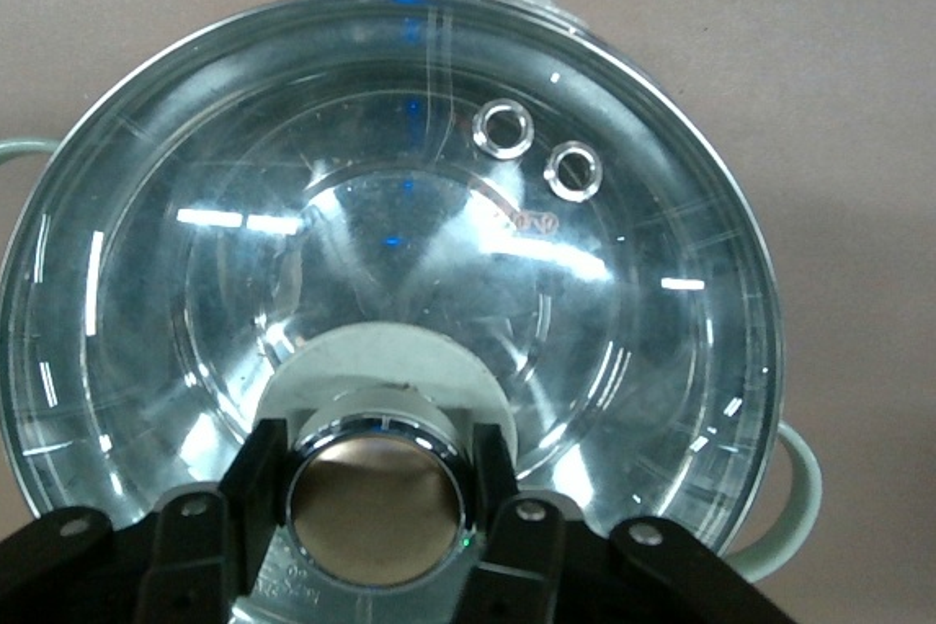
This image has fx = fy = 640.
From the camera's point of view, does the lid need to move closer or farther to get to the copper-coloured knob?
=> closer
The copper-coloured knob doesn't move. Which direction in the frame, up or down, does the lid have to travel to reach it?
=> down
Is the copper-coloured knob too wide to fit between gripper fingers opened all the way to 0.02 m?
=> yes
